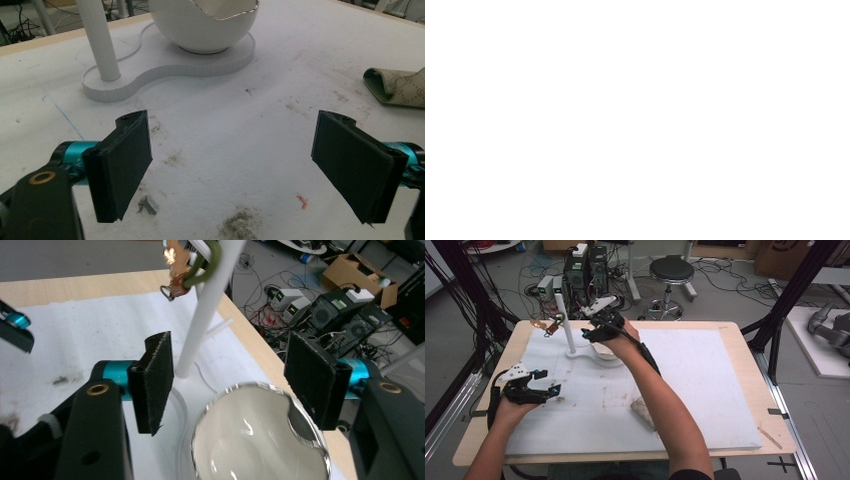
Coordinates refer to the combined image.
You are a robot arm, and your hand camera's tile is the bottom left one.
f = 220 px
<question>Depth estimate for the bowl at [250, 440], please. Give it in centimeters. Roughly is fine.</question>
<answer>26 centimeters.</answer>
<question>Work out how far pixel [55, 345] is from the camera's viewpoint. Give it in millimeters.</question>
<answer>294 millimeters.</answer>
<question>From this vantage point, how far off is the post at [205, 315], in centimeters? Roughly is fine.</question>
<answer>22 centimeters.</answer>
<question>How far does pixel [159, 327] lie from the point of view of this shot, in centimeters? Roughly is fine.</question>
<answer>37 centimeters.</answer>
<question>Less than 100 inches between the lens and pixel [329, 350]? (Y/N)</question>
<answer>Y.</answer>
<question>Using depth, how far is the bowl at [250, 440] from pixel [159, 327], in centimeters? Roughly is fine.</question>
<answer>23 centimeters.</answer>
